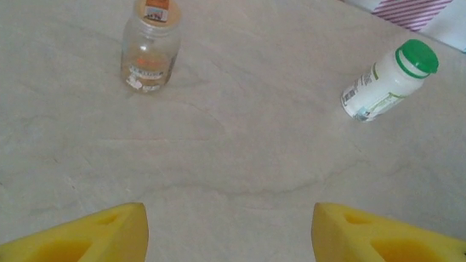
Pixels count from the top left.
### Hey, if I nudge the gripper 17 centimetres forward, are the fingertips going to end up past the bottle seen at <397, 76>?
no

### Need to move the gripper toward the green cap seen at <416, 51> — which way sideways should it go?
right

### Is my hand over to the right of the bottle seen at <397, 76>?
no

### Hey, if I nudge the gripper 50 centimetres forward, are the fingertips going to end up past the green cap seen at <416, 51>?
yes

